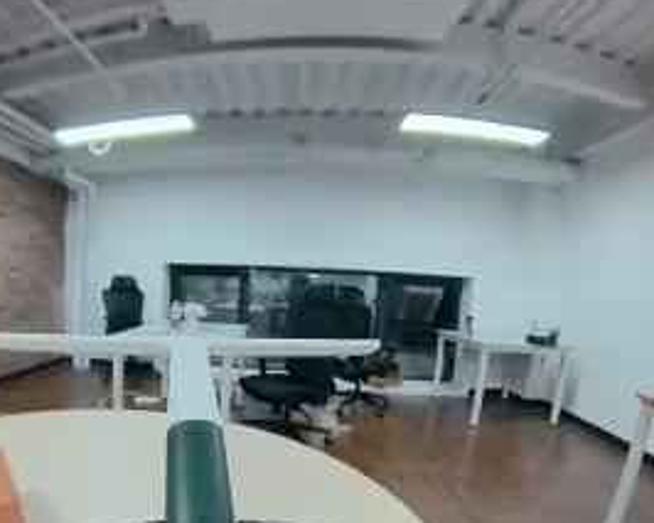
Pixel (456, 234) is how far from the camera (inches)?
Pixel (456, 234) sits about 178.9 inches away.
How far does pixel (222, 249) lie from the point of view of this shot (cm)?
About 418.7 centimetres.
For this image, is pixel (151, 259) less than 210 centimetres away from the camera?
No
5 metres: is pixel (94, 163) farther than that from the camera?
No
